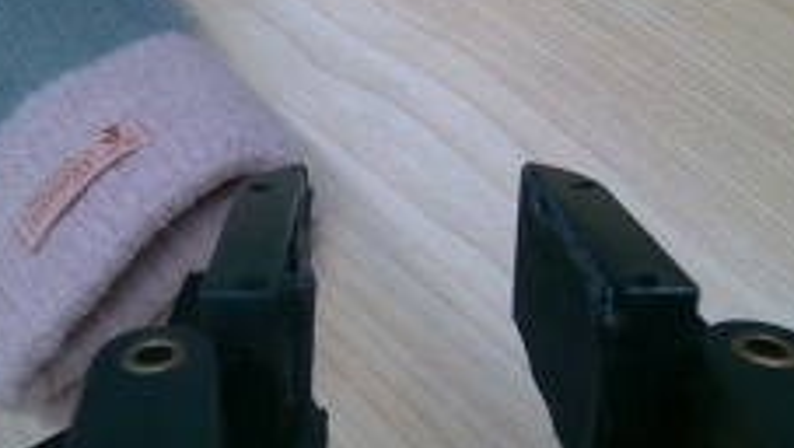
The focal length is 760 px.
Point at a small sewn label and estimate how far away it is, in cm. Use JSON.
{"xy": [120, 138], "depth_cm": 15.4}
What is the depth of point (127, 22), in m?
0.21
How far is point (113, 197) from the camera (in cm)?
14.6
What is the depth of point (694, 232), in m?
0.18
